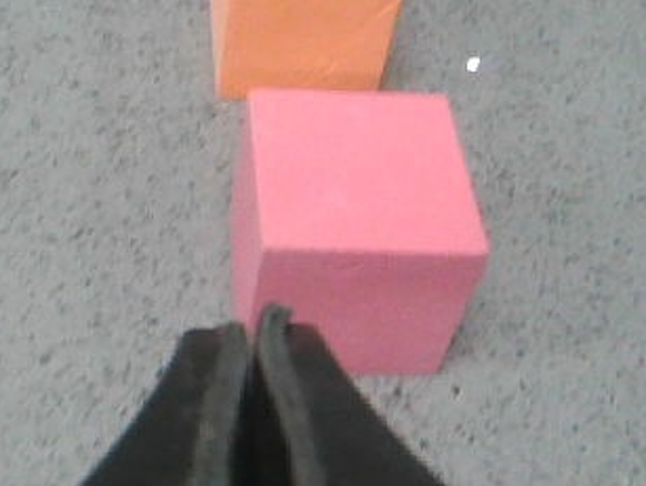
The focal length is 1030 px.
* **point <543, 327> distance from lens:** 0.335 meters
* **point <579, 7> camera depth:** 0.445 meters
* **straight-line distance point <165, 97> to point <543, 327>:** 0.155 meters
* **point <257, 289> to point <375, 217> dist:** 0.037 meters
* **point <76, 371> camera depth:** 0.298 meters
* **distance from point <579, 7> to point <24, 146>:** 0.243 meters
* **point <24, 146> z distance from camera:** 0.349 meters
